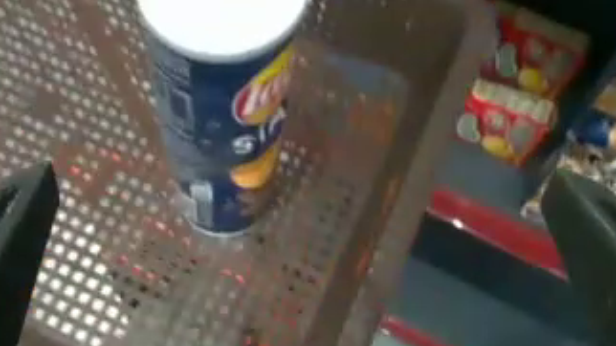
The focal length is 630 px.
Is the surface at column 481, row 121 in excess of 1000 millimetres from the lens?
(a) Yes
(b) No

b

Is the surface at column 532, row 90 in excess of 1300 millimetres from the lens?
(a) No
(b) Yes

a

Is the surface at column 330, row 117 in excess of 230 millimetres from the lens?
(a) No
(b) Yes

b

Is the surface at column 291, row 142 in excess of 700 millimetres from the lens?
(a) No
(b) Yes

a

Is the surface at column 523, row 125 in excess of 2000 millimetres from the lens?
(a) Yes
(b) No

b

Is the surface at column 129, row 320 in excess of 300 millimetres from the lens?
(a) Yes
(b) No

a

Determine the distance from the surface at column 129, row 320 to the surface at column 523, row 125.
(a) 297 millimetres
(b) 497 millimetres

b

